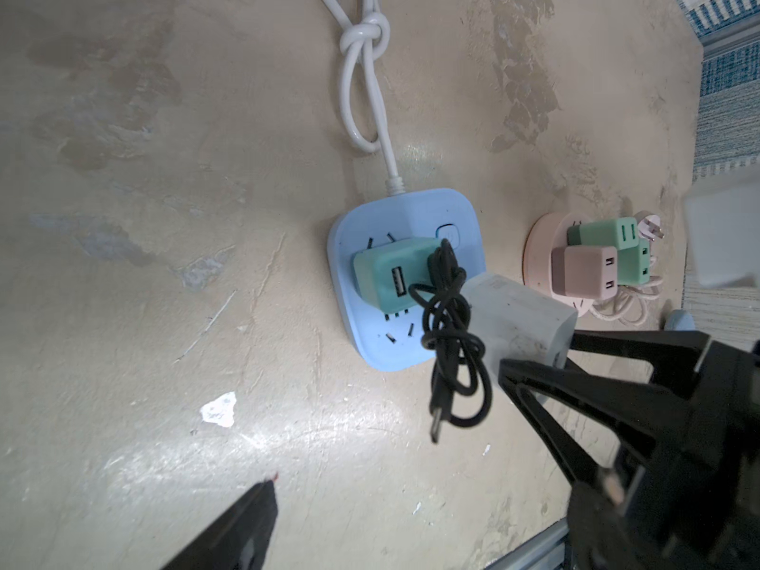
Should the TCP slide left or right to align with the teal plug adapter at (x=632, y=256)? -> Right.
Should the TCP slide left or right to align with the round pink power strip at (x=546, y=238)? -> Right.
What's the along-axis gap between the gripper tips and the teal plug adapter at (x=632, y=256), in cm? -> About 22.9 cm.
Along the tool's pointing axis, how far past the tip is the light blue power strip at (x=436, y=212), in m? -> About 0.148 m.
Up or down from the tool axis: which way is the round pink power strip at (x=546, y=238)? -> Down.
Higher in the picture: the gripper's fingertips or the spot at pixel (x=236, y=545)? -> The gripper's fingertips.
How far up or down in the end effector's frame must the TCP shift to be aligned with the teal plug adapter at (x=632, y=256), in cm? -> Down: 3.7 cm.
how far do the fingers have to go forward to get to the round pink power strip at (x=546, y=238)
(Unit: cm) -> About 23.1 cm.
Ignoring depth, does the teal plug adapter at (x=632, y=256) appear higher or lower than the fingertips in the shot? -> Higher.
